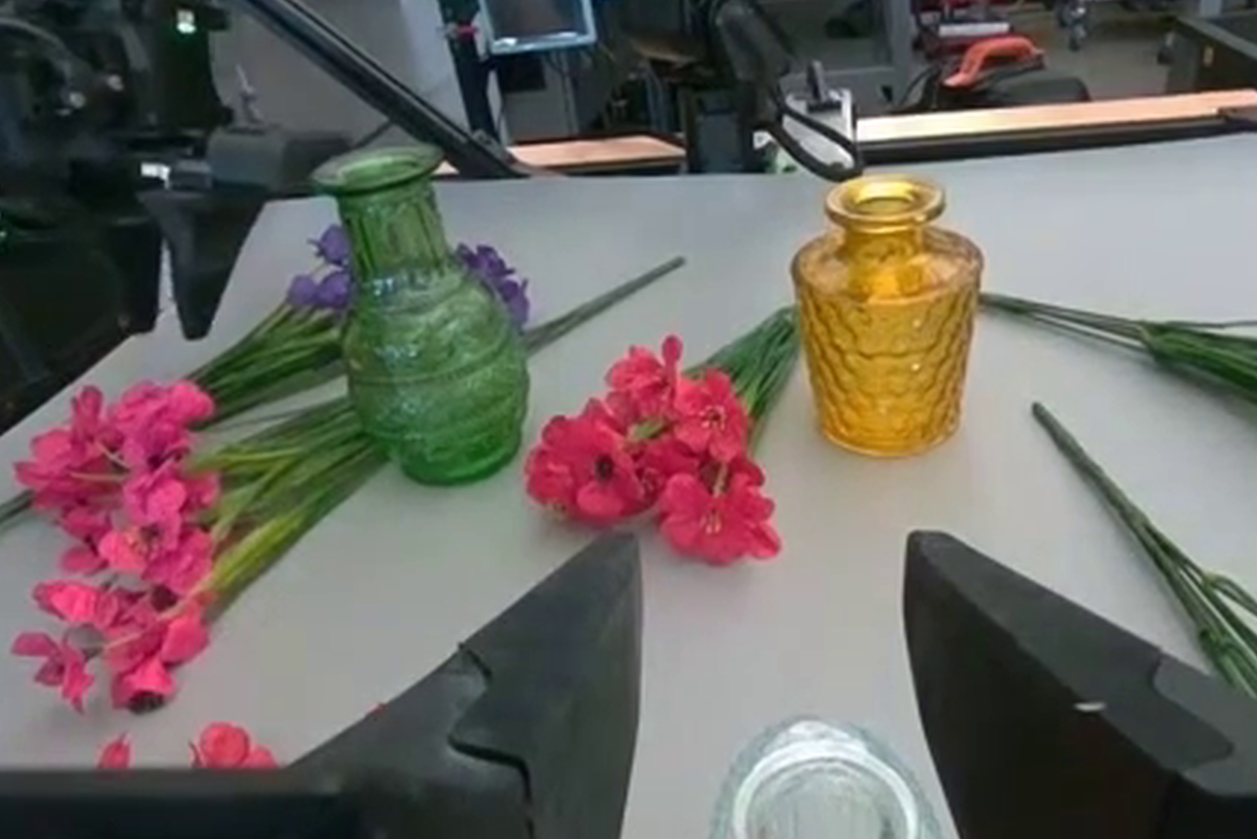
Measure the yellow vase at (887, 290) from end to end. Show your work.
True size ~ 10.9 cm
Endpoints: (887, 178), (887, 454)
Apparent size = 454 - 178 = 276 px
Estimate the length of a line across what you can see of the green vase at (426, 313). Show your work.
True size ~ 13.5 cm
Endpoints: (399, 150), (455, 481)
Apparent size = sqrt((455 - 399)**2 + (481 - 150)**2) = 336 px
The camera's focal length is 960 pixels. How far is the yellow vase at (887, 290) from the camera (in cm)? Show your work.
Depth = focal length * true size / apparent size = 960 * 10.9 / 276 = 37.9 cm
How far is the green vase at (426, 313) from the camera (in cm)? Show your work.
Depth = focal length * true size / apparent size = 960 * 13.5 / 336 = 38.6 cm
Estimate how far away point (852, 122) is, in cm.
68.8
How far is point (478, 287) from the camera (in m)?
0.388
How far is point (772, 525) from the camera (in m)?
0.361
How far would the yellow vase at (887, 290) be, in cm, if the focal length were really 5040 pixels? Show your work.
Depth = focal length * true size / apparent size = 5040 * 10.9 / 276 = 199.0 cm
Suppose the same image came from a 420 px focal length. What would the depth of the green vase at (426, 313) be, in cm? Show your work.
Depth = focal length * true size / apparent size = 420 * 13.5 / 336 = 16.9 cm
